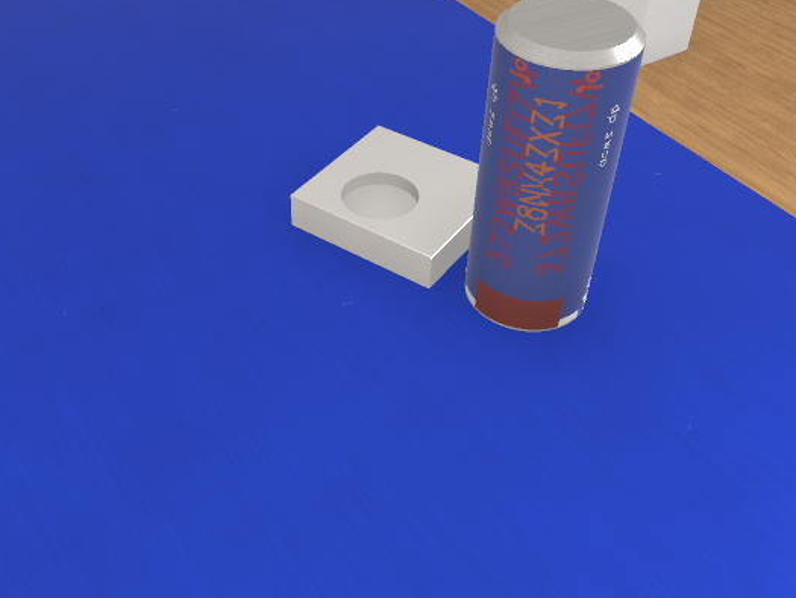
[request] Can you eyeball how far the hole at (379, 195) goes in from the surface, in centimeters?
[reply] 0.7 cm
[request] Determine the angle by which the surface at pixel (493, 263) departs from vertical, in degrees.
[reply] 0°
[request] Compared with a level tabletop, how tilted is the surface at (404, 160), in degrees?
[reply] 0°
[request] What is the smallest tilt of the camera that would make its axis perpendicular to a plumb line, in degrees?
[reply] 43°
